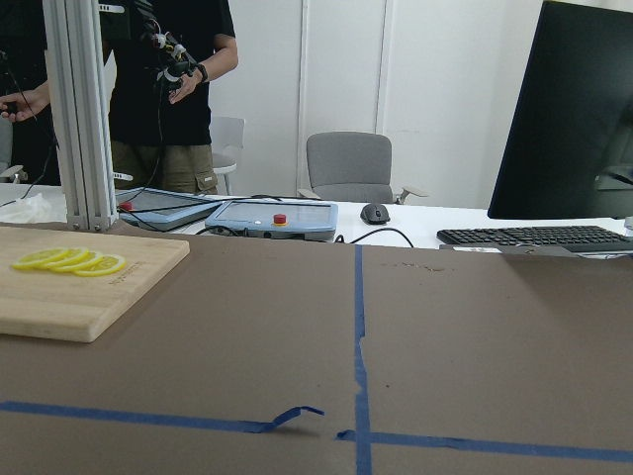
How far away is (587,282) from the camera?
23.01 inches

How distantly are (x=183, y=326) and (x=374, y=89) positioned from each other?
2207 millimetres

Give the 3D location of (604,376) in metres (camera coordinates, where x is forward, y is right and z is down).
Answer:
(0.389, 0.245, 0.120)

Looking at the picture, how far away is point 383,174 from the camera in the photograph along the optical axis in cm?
223.9

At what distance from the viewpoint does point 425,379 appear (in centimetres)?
37.6

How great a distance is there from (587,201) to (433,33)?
1.856m

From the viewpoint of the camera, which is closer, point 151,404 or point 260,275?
point 151,404

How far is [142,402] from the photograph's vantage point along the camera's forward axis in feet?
1.099

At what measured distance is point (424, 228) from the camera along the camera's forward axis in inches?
44.59

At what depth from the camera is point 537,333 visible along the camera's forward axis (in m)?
0.455

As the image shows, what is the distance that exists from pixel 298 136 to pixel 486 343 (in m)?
2.202

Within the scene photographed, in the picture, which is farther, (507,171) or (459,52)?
(459,52)

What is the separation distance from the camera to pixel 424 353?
1.355ft

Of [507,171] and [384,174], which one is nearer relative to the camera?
[507,171]

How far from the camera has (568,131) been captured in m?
0.692

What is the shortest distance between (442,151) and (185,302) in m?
2.255

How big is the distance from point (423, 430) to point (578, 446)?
0.340 ft

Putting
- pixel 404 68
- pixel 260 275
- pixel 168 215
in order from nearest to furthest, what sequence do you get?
1. pixel 260 275
2. pixel 168 215
3. pixel 404 68

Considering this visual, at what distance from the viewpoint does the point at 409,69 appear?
2384mm

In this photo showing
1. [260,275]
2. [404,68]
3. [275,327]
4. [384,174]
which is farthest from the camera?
[404,68]

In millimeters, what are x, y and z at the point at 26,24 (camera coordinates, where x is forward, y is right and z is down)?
(1196, -767, -558)

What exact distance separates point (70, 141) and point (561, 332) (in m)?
0.659

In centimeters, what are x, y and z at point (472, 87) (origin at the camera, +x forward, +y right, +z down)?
(240.1, 81.2, -78.0)
